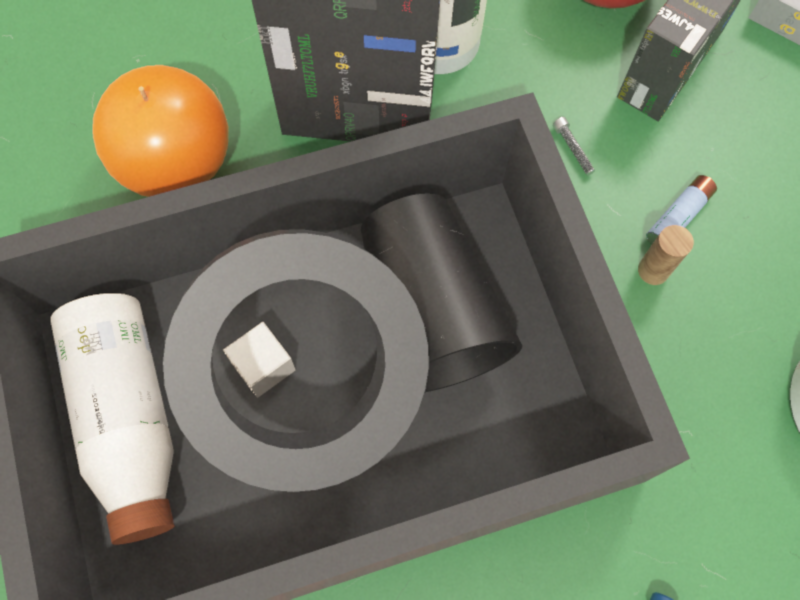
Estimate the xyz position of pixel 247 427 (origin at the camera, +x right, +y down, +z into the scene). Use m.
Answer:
(-0.068, 0.057, 0.392)

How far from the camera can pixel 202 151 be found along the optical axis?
0.471 m

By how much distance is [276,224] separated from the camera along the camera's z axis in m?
0.476

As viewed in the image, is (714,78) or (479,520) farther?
(714,78)

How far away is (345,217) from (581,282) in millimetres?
142

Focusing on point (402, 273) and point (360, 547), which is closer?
point (360, 547)

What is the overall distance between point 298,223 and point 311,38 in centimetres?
10.1

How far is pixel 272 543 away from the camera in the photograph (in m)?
0.447

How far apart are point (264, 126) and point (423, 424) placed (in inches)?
8.15

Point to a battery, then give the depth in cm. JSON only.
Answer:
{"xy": [685, 206], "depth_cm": 50.1}

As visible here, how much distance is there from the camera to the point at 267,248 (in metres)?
0.371

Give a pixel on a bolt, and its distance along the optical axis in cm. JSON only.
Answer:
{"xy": [573, 144], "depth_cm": 52.3}

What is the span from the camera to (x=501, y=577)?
445 millimetres

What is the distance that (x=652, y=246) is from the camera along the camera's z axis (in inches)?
18.74

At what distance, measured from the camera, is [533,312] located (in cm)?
49.1

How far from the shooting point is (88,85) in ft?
1.775

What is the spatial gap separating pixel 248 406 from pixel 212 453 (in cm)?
9.1

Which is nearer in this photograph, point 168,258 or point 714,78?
point 168,258

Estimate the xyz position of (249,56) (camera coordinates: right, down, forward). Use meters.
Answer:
(-0.095, -0.153, 0.549)
